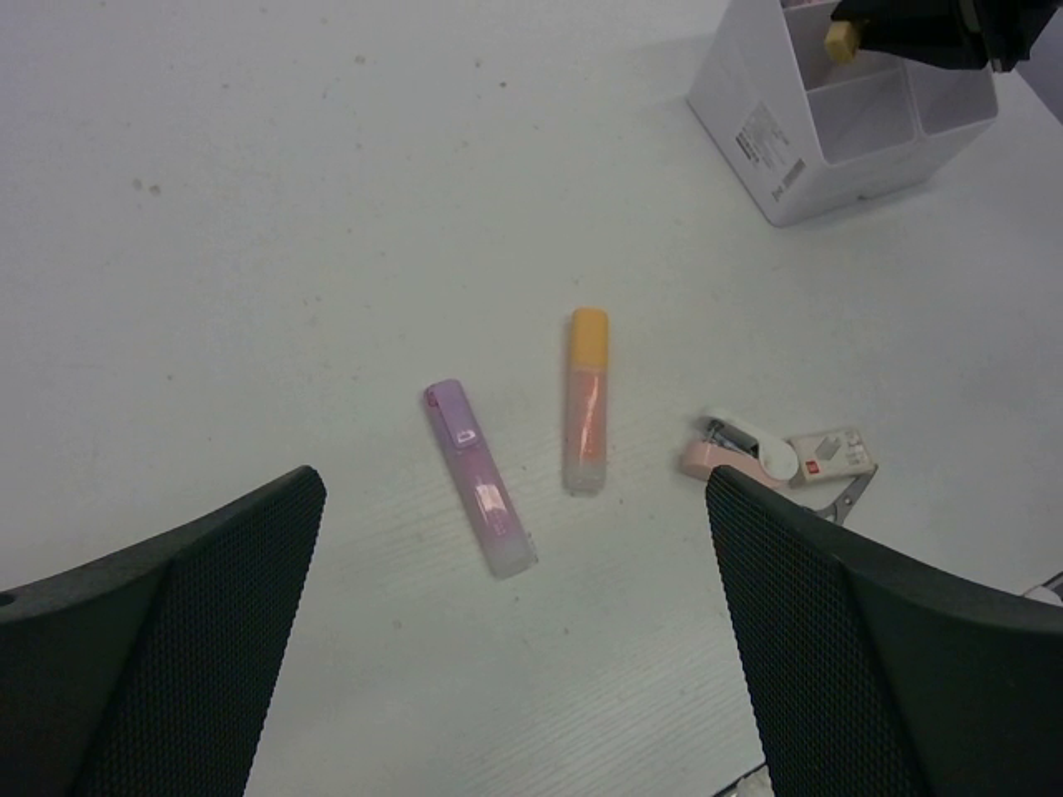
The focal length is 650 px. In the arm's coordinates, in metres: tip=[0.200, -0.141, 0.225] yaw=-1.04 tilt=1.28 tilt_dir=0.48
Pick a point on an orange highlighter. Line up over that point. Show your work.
Orange highlighter: at (588, 347)
Spot straight below the gripper: (449, 618)
Error right in the picture ≈ 0.077 m
Error up in the picture ≈ 0.160 m
Picture right, in the arm's axes = (cos(yaw), sin(yaw)) = (cos(-1.04), sin(-1.04)) = (0.506, -0.862)
Picture up, in the arm's axes = (-sin(yaw), cos(yaw)) = (0.862, 0.506)
Move = error right · picture right + error up · picture up = 0.077 · (0.506, -0.862) + 0.160 · (0.862, 0.506) = (0.177, 0.015) m
New position = tip + move = (0.200, -0.141) + (0.177, 0.015) = (0.377, -0.126) m
Distance to move = √(0.177² + 0.015²) = 0.178 m
Lined up to begin with (within 0.02 m)? 0.178 ≥ 0.02, so no
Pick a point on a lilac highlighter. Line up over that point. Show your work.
Lilac highlighter: at (507, 547)
Spot straight below the gripper: (449, 618)
Error right in the picture ≈ 0.030 m
Error up in the picture ≈ 0.037 m
Picture right, in the arm's axes = (cos(yaw), sin(yaw)) = (cos(-1.04), sin(-1.04)) = (0.506, -0.862)
Picture up, in the arm's axes = (-sin(yaw), cos(yaw)) = (0.862, 0.506)
Move = error right · picture right + error up · picture up = 0.030 · (0.506, -0.862) + 0.037 · (0.862, 0.506) = (0.047, -0.007) m
New position = tip + move = (0.200, -0.141) + (0.047, -0.007) = (0.247, -0.148) m
Distance to move = √(0.047² + (-0.007)²) = 0.048 m
Lined up to begin with (within 0.02 m)? 0.048 ≥ 0.02, so no
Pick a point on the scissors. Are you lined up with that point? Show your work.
Scissors: at (839, 507)
Spot straight below the gripper: (449, 618)
Error right in the picture ≈ 0.246 m
Error up in the picture ≈ 0.072 m
Picture right, in the arm's axes = (cos(yaw), sin(yaw)) = (cos(-1.04), sin(-1.04)) = (0.506, -0.862)
Picture up, in the arm's axes = (-sin(yaw), cos(yaw)) = (0.862, 0.506)
Move = error right · picture right + error up · picture up = 0.246 · (0.506, -0.862) + 0.072 · (0.862, 0.506) = (0.187, -0.176) m
New position = tip + move = (0.200, -0.141) + (0.187, -0.176) = (0.387, -0.317) m
Distance to move = √(0.187² + (-0.176)²) = 0.257 m
Lined up (within 0.02 m)? 0.257 ≥ 0.02, so no
